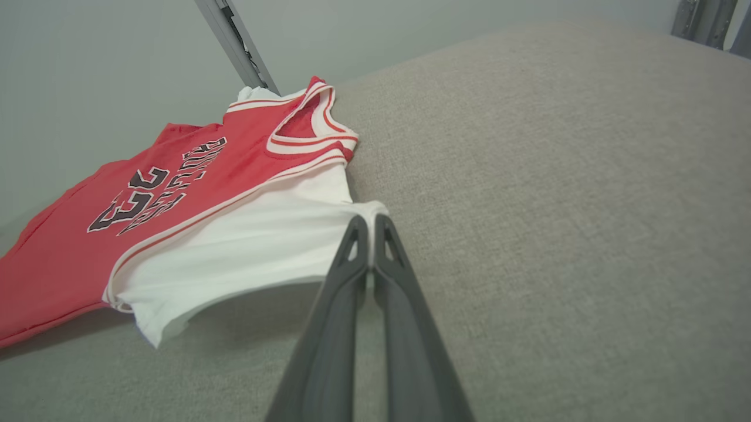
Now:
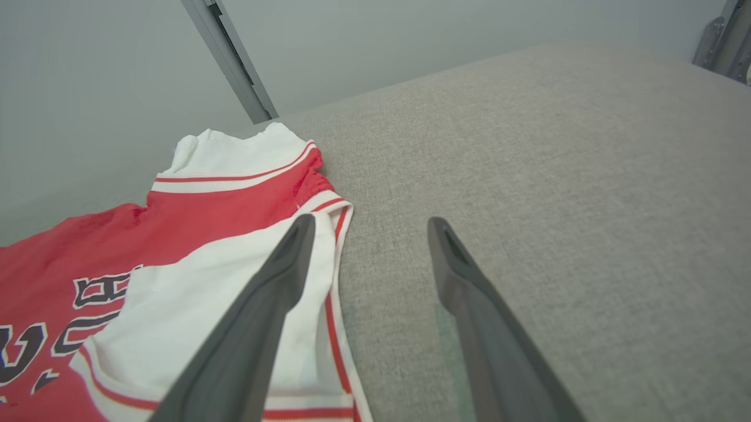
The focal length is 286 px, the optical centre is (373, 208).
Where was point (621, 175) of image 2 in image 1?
[566, 105]
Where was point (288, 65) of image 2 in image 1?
[294, 60]
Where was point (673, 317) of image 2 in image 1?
[593, 184]
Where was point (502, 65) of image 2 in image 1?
[482, 41]
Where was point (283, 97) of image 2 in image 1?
[290, 89]
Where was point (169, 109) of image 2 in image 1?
[186, 106]
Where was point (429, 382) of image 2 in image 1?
[420, 237]
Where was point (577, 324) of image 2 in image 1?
[524, 195]
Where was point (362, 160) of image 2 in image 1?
[366, 117]
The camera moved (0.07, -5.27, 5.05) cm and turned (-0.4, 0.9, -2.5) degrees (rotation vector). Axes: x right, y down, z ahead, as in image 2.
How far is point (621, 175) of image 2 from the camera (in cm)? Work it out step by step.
Same point in image 1: (566, 105)
Lens distortion: too large to triangulate
Estimated depth ≈ 15.9 cm
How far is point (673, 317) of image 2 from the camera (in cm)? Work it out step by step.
Same point in image 1: (593, 184)
Lens distortion: too large to triangulate
Estimated depth ≈ 10.7 cm
